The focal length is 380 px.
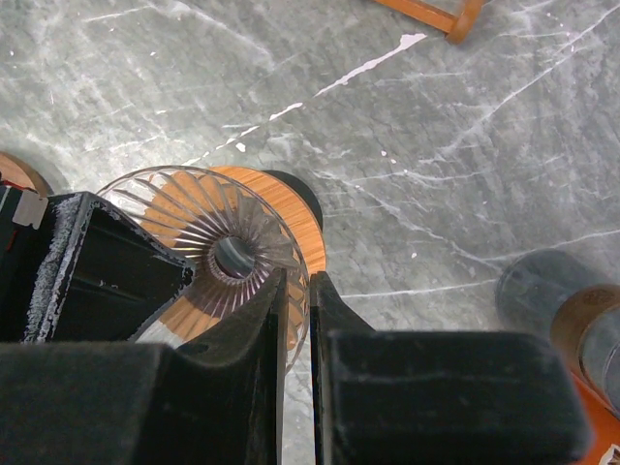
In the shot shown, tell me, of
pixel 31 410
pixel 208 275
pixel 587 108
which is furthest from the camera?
pixel 587 108

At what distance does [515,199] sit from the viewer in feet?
1.073

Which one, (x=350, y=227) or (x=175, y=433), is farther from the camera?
(x=350, y=227)

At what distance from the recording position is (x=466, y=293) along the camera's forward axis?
0.343 metres

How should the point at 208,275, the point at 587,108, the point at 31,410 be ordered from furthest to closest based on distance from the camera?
1. the point at 587,108
2. the point at 208,275
3. the point at 31,410

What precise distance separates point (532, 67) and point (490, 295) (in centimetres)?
19.6

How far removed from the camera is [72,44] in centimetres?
31.7

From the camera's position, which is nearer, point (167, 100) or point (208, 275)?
point (208, 275)

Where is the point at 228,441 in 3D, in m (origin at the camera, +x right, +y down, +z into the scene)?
(-0.014, 0.034, 0.061)

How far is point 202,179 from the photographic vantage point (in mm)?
190

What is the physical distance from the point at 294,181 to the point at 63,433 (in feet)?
0.982

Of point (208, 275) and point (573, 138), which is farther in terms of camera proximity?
point (573, 138)

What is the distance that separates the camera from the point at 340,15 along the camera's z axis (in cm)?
30.6

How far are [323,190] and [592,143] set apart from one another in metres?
0.230

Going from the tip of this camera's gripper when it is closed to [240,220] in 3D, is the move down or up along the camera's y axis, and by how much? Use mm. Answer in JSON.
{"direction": "up", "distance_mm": 22}

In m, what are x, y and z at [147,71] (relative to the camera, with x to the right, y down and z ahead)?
(-0.143, -0.134, 0.318)

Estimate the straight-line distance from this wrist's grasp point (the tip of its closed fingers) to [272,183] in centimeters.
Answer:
5.7

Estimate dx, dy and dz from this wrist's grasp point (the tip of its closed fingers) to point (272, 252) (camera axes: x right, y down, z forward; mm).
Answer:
(-20, -5, 45)

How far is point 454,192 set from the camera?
0.328 m

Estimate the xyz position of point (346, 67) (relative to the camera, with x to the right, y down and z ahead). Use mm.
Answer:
(24, -134, 313)

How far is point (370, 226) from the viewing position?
33.5 cm

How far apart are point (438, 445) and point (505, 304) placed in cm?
35.2

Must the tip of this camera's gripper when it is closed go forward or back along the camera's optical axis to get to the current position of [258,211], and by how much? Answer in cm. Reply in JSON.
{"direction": "forward", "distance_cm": 4.1}

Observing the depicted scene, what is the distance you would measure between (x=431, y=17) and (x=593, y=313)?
0.233m

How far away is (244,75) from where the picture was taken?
0.316 m

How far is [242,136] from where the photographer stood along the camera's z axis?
1.067ft

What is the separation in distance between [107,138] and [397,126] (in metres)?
0.251
